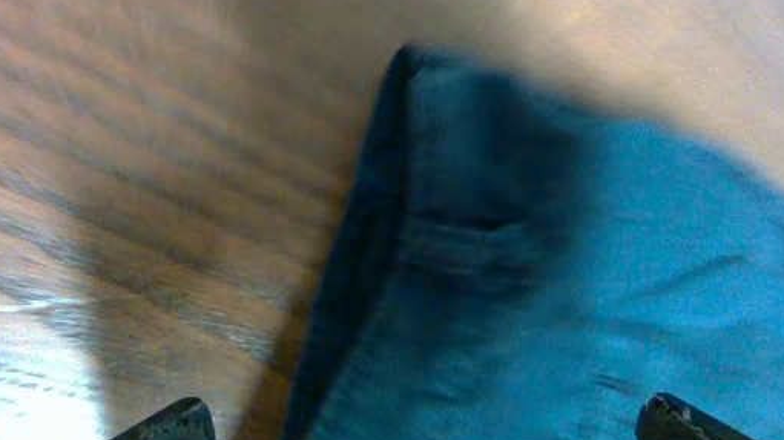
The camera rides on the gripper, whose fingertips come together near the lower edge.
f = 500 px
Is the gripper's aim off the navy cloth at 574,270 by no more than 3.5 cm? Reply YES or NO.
NO

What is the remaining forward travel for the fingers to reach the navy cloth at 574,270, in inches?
approx. 3.8 in

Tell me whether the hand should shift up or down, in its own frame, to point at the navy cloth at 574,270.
down

